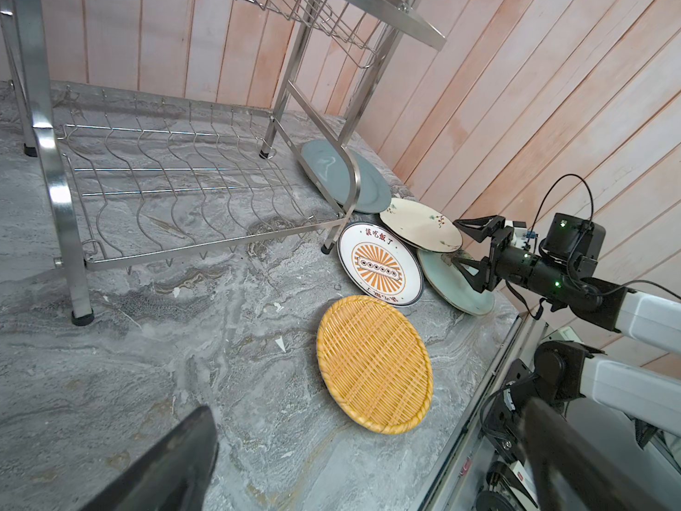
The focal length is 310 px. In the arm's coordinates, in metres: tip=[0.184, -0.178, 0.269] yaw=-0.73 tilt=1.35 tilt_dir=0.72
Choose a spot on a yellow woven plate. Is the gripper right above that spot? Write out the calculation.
Yellow woven plate: pixel (376, 369)
Spot straight below the gripper: below the image
Offset right in the image ≈ 0.150 m
Offset up in the image ≈ 0.174 m
Image right, in the arm's axes = (cos(yaw), sin(yaw)) = (cos(-0.73), sin(-0.73)) = (0.745, -0.667)
Image up, in the arm's axes = (-sin(yaw), cos(yaw)) = (0.667, 0.745)
Move = offset right × image right + offset up × image up = 0.150 × (0.745, -0.667) + 0.174 × (0.667, 0.745) = (0.228, 0.030) m
New position = tip + move = (0.184, -0.178) + (0.228, 0.030) = (0.412, -0.148) m
Length of the move = √(0.228² + 0.030²) = 0.230 m
Lined up (within 0.02 m)? 0.230 ≥ 0.02, so no
